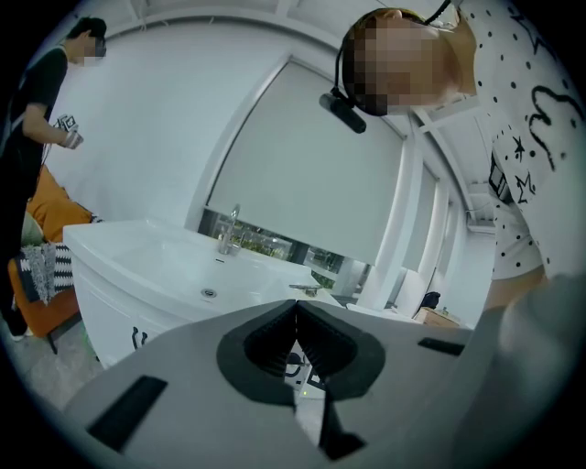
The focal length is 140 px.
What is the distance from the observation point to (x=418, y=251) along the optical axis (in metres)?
1.47

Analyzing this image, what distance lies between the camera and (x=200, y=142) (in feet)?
1.91

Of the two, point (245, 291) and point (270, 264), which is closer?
point (245, 291)

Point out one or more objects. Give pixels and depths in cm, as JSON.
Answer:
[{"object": "sink basin", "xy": [173, 261], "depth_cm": 48.2}]

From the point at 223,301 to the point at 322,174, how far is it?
99.4 centimetres

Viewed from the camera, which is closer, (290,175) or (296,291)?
(296,291)

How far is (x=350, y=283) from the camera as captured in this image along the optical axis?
60.20 inches

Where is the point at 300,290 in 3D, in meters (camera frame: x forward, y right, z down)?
(0.569, 0.031, 0.256)

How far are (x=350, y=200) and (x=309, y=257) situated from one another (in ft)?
2.46

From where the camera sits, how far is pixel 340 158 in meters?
1.00

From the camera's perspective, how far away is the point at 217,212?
822 mm

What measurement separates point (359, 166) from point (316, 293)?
107.0 centimetres

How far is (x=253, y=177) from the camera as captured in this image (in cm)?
84.7

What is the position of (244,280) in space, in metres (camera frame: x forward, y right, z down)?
(0.605, -0.226, 0.229)

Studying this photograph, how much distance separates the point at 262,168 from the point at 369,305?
149.3 centimetres

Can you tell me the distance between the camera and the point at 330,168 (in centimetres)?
98.6

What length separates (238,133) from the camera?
0.78 m

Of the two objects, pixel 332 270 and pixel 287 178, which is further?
pixel 332 270
